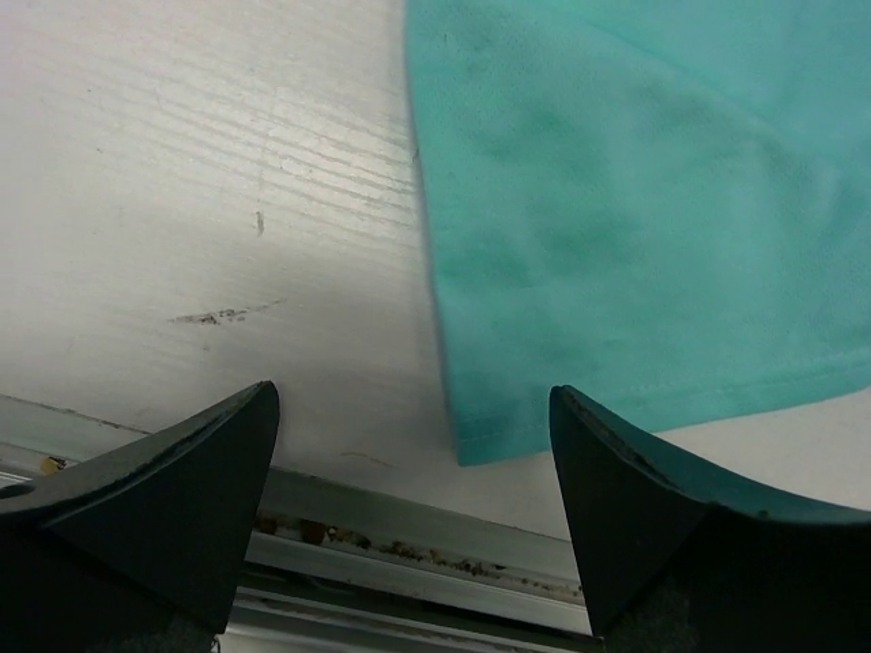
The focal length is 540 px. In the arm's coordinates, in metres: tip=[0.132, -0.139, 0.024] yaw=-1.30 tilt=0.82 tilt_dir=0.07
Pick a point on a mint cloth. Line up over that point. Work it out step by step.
Mint cloth: at (645, 166)
Where the gripper would land: (407, 385)
Error right in the picture ≈ 0.073 m
Error up in the picture ≈ 0.068 m
Picture right, in the arm's axes = (cos(yaw), sin(yaw)) = (cos(-1.30), sin(-1.30)) = (0.267, -0.964)
Picture up, in the arm's axes = (-sin(yaw), cos(yaw)) = (0.964, 0.267)
Move = error right × picture right + error up × picture up = 0.073 × (0.267, -0.964) + 0.068 × (0.964, 0.267) = (0.085, -0.052) m
New position = tip + move = (0.132, -0.139) + (0.085, -0.052) = (0.217, -0.191) m
Length of the move = √(0.085² + (-0.052)²) = 0.100 m
Lined up to begin with (within 0.02 m)? 0.100 ≥ 0.02, so no
